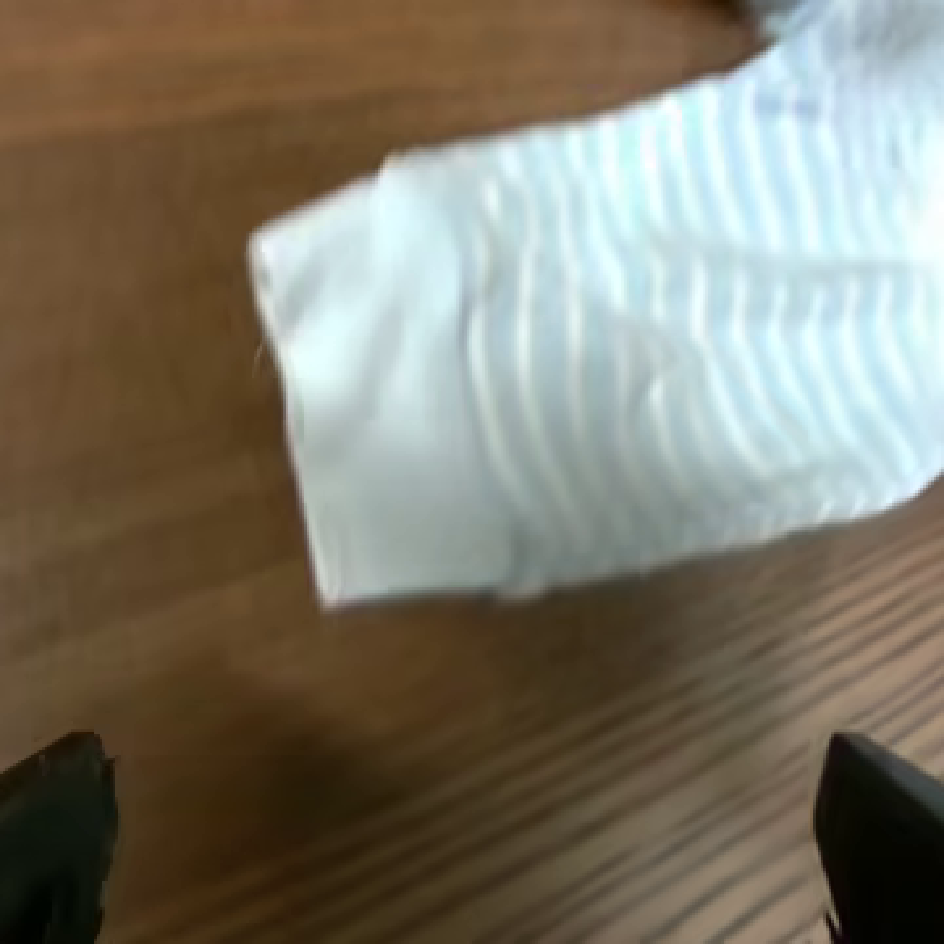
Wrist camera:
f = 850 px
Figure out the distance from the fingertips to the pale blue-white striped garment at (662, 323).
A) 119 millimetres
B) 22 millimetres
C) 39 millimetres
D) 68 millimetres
A) 119 millimetres

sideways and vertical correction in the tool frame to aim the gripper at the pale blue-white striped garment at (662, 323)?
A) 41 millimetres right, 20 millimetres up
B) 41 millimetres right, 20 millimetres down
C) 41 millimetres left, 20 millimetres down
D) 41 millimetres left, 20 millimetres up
A) 41 millimetres right, 20 millimetres up

